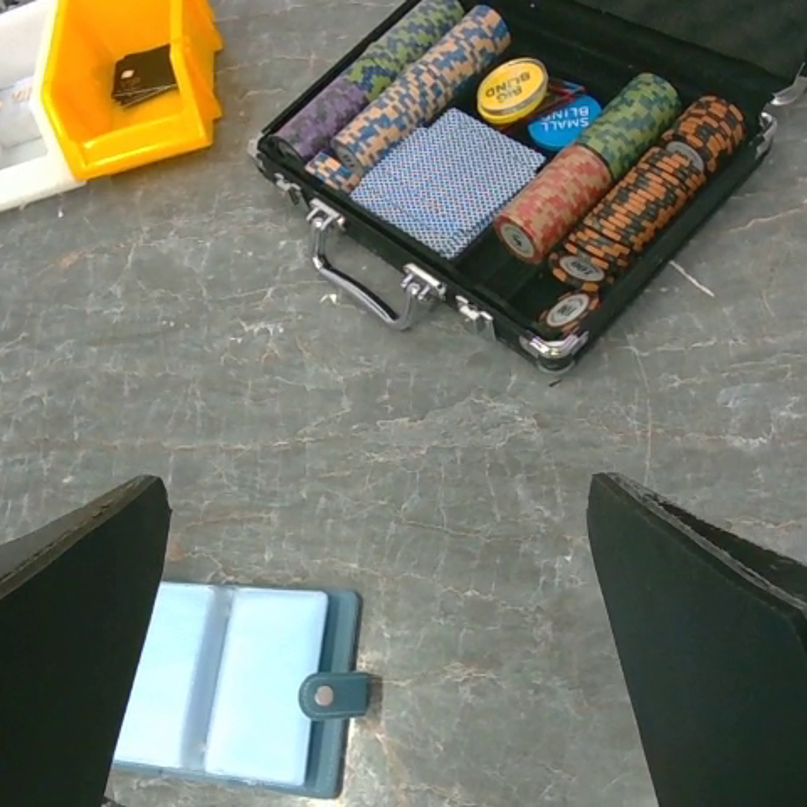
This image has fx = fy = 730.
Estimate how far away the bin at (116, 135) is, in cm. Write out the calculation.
True span: about 13.7 cm
Opposite edges: (41, 89), (214, 89)
Apparent span = 214 - 41 = 173 px
Depth = focal length * true span / apparent span = 730 * 13.7 / 173 = 57.8 cm
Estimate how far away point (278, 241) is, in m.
0.539
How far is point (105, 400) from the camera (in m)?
0.518
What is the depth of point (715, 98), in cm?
43.6
